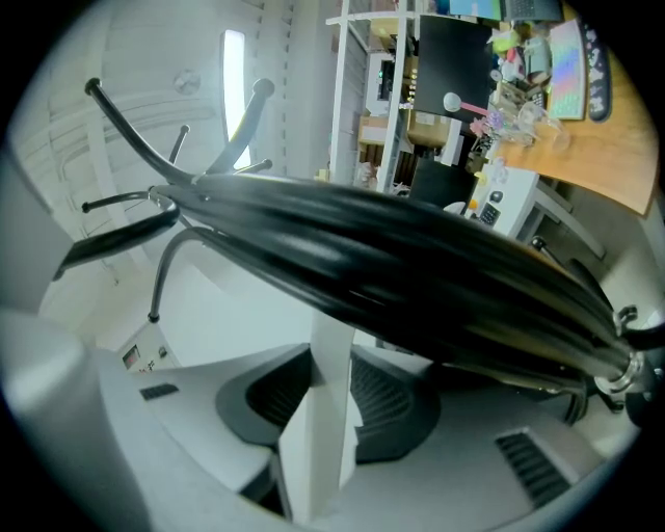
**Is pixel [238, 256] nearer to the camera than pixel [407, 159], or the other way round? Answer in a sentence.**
Between pixel [407, 159] and pixel [238, 256], the lens is nearest to pixel [238, 256].

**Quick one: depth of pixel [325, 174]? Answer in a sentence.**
The depth at pixel [325, 174] is 48.4 in.

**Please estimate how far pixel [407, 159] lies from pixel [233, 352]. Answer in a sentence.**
Pixel [233, 352] lies at a distance from pixel [407, 159] of about 169.8 in.

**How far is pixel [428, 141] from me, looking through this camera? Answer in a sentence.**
The distance from the camera to pixel [428, 141] comes out to 37.4 in.

